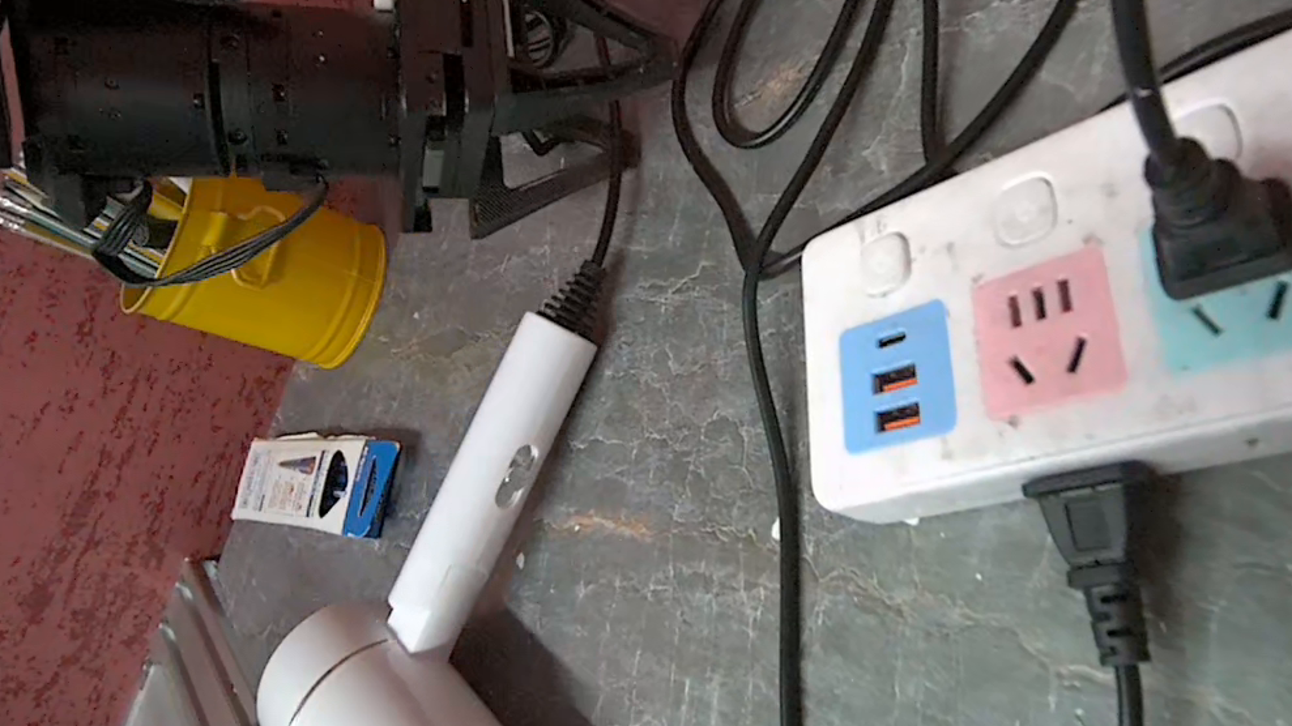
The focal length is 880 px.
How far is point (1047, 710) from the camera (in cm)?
21.3
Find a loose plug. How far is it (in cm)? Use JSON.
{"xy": [1091, 520], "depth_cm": 19.7}
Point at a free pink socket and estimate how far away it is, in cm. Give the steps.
Location: (1048, 337)
Endpoints: (1032, 265), (1059, 405)
Span in pixels = √((1059 - 1032)² + (405 - 265)²) = 143 px
Real span ≈ 3.2 cm
Depth = focal length × real span / span in pixels = 880 × 3.2 / 143 = 19.7 cm
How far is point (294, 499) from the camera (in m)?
0.509
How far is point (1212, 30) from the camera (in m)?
0.233
